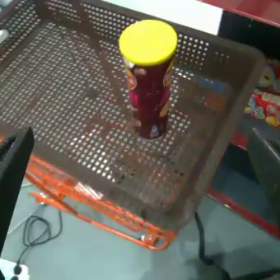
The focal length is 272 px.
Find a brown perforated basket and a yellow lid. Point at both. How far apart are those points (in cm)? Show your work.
Brown perforated basket: at (20, 74), depth ≈ 63.0 cm
Yellow lid: at (148, 42), depth ≈ 34.4 cm
Difference in the image plane ≈ 27.3 cm
Depth difference = 63.0 − 34.4 = 28.6 cm
Straight-line distance = √(difference in the image plane² + depth difference²) = √(27.3² + 28.6²) = 39.5 cm
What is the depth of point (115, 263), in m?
1.168
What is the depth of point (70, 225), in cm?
123.0
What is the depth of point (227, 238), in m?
1.156
